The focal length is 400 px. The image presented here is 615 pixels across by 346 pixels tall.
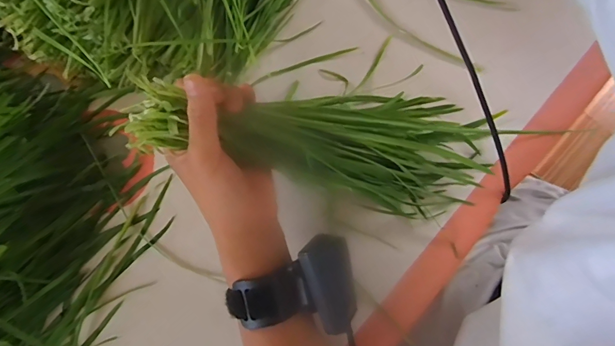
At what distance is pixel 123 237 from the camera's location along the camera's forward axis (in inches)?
14.21

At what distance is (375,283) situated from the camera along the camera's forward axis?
35.1cm

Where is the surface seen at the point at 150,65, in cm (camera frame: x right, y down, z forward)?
(-14.7, -10.1, 38.4)

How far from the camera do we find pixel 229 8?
37.2 centimetres

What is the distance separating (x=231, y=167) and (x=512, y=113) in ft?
0.901

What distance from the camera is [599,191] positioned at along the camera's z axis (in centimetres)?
23.2

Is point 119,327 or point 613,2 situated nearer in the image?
point 613,2

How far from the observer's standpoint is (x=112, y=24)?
0.345 m

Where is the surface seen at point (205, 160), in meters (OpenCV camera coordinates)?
(-0.071, -0.009, 0.285)

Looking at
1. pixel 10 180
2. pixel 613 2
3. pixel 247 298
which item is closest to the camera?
pixel 613 2

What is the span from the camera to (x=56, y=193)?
1.182 ft

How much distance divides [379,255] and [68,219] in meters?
0.279

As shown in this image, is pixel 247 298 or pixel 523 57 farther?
pixel 523 57

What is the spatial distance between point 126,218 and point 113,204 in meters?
0.022

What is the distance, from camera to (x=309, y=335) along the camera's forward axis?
308mm

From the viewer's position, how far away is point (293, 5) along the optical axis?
1.342 ft

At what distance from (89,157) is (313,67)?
0.737ft

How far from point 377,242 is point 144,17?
28.2cm

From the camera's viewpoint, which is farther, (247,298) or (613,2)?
(247,298)

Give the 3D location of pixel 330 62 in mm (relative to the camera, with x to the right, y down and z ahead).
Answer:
(23, -108, 395)

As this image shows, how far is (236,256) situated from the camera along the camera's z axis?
0.293 meters

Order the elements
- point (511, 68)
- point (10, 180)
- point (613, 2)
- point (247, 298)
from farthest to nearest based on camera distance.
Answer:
point (511, 68), point (10, 180), point (247, 298), point (613, 2)

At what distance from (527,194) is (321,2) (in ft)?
1.011
